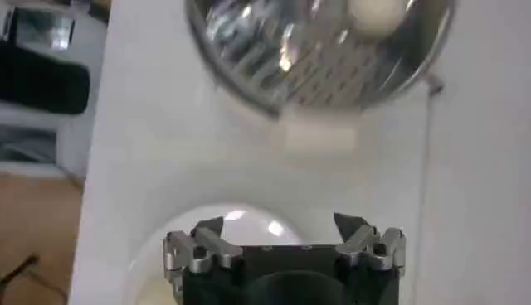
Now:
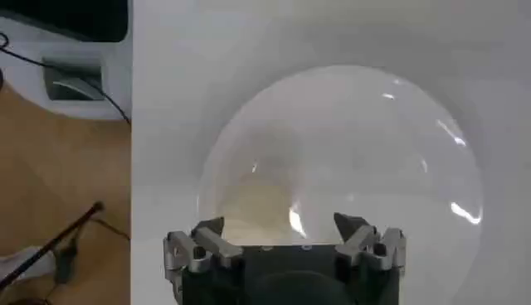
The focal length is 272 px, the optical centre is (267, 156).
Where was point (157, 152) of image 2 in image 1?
[94, 251]
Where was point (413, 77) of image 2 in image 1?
[277, 202]
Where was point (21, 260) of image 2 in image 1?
out of view
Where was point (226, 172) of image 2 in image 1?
[144, 268]
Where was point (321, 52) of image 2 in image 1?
[216, 185]
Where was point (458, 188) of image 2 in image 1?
hidden
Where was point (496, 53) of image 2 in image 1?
[329, 188]
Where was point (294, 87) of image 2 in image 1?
[194, 212]
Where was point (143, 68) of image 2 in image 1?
[89, 191]
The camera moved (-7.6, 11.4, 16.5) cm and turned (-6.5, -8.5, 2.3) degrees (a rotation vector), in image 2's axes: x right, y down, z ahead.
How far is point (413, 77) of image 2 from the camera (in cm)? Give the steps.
Match in image 1: (277, 202)
Lens distortion: small
With the camera's turn undone = (277, 202) rotated by (6.5, 8.5, -2.3) degrees = (319, 170)
Disparity in x = 319 - 413 = -94 px
Pixels from centre = 319 - 267 = 52 px
Depth = (focal length * move right - pixels from centre * move ahead) / disparity = (272 * (-7.6) - 52 * 16.5) / (-94) = (-2067.2 - 858) / (-94) = -2925.2 / (-94) = 31.1 cm
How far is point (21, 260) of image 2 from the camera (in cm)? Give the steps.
Match in image 1: out of view, so can't triangulate
Depth by eye ~ 100.8 cm
